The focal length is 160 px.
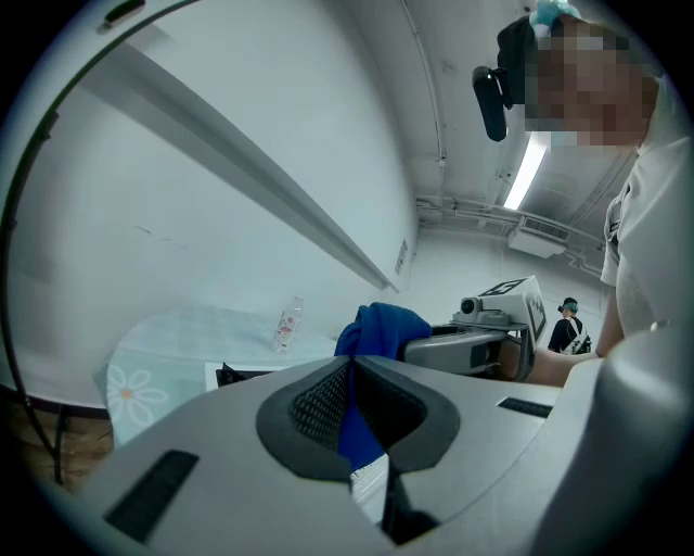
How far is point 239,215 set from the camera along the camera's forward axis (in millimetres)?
679

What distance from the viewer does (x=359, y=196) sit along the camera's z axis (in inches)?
47.74

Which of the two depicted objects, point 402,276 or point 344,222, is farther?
point 402,276

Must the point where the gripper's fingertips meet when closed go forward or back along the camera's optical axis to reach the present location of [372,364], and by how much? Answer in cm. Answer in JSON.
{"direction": "back", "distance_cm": 1.9}

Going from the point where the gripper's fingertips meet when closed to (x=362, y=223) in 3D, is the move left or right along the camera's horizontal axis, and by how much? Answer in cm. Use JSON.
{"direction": "right", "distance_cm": 12.3}

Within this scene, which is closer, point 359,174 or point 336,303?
point 359,174

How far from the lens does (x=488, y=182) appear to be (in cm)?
176.0

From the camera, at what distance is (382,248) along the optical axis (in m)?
1.829

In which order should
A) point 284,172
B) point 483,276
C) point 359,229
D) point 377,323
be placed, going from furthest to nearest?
point 483,276 → point 359,229 → point 284,172 → point 377,323

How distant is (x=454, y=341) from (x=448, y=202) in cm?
301.9

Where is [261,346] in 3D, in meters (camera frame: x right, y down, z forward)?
(-0.328, 0.267, 0.561)

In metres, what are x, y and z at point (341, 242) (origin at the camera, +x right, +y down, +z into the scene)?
(-0.054, -0.301, 1.397)

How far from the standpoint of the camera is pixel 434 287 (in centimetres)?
288.0

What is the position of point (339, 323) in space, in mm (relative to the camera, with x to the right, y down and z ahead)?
(-79, 495, 1738)

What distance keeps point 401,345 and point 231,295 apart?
899 mm

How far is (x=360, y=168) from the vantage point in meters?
1.135

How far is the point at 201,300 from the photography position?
61.6cm

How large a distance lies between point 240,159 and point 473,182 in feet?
9.451

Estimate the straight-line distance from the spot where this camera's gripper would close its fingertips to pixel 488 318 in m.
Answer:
0.146

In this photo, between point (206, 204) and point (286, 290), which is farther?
point (286, 290)

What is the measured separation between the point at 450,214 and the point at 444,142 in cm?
141.8

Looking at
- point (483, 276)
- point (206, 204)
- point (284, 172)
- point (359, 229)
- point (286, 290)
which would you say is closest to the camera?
point (206, 204)

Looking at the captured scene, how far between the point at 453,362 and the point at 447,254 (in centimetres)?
343.4

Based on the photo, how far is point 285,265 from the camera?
1.000 m

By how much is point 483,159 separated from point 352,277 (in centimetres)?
231.5

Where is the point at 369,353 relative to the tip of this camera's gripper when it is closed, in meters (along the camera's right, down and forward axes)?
(0.007, -0.002, -0.005)

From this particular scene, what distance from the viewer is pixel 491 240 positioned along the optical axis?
8.461 feet
